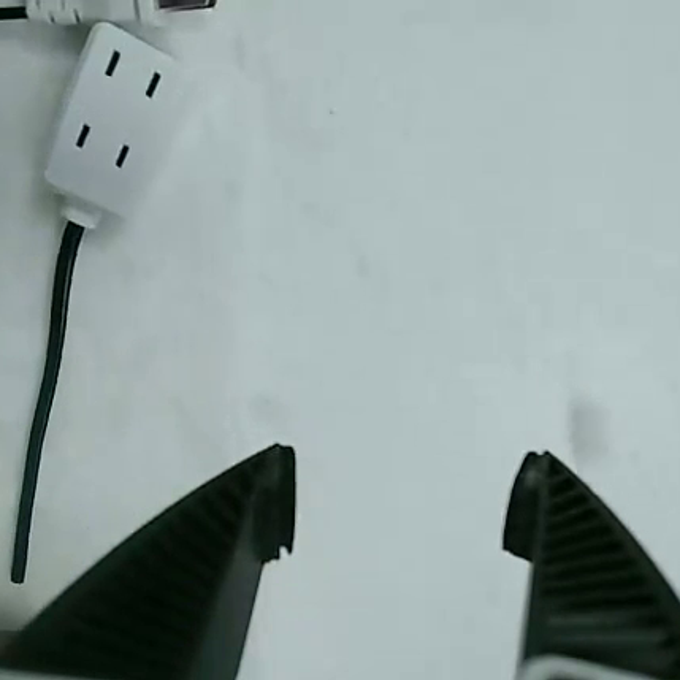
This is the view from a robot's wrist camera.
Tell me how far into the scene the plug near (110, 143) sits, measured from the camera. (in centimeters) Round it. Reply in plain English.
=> The plug near (110, 143) sits 21 cm from the camera.
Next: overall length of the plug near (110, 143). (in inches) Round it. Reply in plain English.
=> The physical length of the plug near (110, 143) comes to roughly 2 in.
